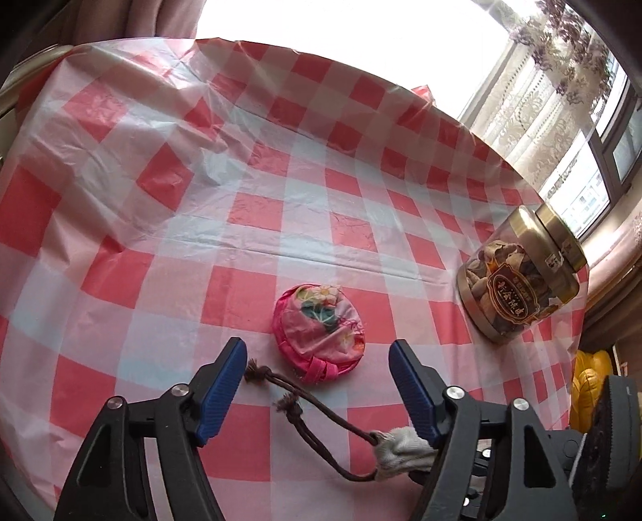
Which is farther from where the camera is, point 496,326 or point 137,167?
point 496,326

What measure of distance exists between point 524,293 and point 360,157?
1.139 feet

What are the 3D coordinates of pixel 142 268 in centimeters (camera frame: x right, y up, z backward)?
(-14.7, 0.7, -17.2)

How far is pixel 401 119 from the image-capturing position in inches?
14.99

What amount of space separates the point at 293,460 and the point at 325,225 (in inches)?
9.24

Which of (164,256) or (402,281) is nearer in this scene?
(164,256)

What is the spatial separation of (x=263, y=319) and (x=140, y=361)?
0.10 metres

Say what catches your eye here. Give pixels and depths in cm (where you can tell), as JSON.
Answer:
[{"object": "clear jar", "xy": [522, 277]}, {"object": "red-and-white checked tablecloth", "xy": [241, 209], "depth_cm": 25.1}, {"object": "round pink floral pouch", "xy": [319, 333], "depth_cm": 17.0}]

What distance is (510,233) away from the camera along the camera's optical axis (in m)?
0.22

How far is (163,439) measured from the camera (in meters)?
0.05

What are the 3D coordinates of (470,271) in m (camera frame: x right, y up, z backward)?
(0.205, 0.008, -0.285)

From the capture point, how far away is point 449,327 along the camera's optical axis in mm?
247

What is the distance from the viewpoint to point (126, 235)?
171 mm

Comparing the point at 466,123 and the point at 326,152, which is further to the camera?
the point at 466,123

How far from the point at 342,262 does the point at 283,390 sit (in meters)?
0.14

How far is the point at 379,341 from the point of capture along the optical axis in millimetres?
209

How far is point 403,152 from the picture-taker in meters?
0.42

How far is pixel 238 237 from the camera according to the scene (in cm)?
22.7
